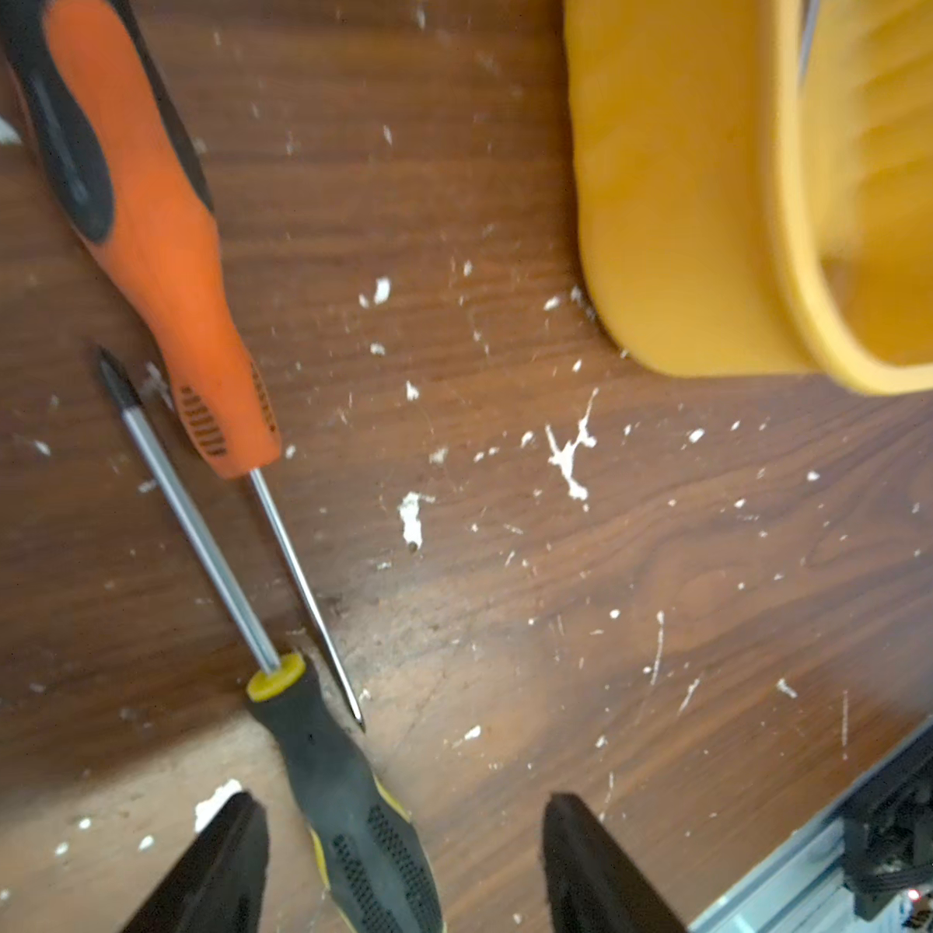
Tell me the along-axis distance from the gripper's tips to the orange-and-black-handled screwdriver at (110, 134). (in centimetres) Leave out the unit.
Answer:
3.9
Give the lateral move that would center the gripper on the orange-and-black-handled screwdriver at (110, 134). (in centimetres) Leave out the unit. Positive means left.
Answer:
4.7
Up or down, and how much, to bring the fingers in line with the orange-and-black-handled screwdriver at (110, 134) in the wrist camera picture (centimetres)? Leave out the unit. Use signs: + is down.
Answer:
-10.0
